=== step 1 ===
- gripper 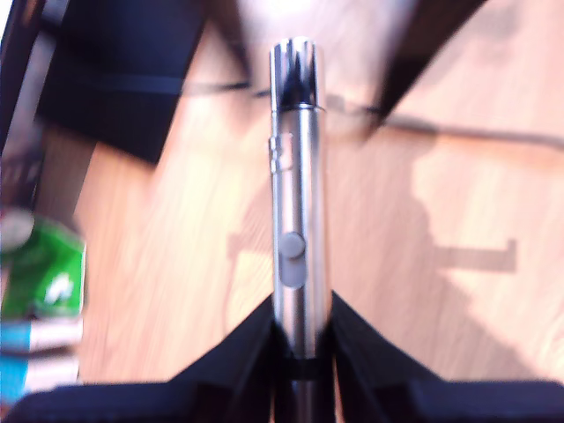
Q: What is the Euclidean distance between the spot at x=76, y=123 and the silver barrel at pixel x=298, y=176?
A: Around 36.8 cm.
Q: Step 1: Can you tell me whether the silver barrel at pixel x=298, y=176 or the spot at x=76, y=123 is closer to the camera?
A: The silver barrel at pixel x=298, y=176.
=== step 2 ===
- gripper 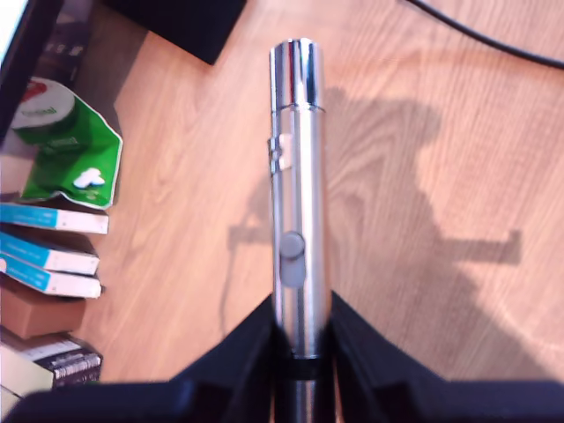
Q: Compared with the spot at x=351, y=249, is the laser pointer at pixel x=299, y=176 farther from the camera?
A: No.
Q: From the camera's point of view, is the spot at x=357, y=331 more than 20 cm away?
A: No.
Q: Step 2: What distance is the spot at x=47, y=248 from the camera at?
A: Around 33.1 cm.
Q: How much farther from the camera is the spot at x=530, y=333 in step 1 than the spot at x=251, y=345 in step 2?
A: 14.0 cm.
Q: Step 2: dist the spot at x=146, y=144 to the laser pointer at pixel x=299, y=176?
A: Around 29.0 cm.
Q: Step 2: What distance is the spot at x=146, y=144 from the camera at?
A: Around 35.7 cm.
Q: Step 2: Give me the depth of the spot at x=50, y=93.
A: Around 32.5 cm.
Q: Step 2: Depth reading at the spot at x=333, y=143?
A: Around 28.7 cm.
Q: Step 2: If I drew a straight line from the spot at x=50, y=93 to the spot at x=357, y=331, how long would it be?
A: Around 33.5 cm.
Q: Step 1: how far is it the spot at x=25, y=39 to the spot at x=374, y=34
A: Around 23.8 cm.
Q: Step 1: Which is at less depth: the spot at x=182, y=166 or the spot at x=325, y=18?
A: The spot at x=325, y=18.
